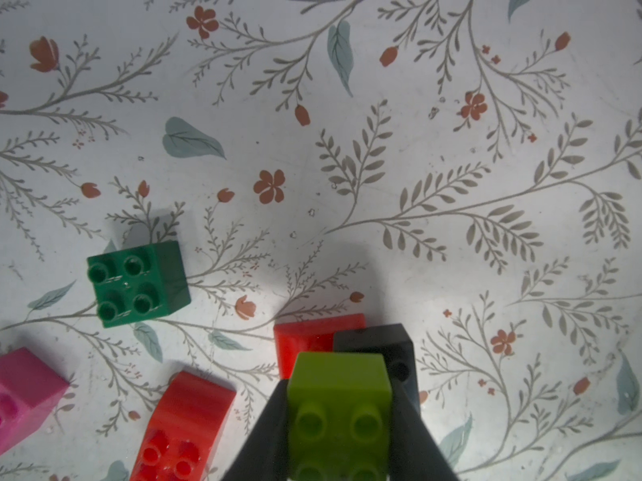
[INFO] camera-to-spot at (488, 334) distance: 135 millimeters
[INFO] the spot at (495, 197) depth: 131 millimeters
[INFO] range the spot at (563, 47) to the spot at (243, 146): 164 millimeters
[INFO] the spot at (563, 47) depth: 124 millimeters
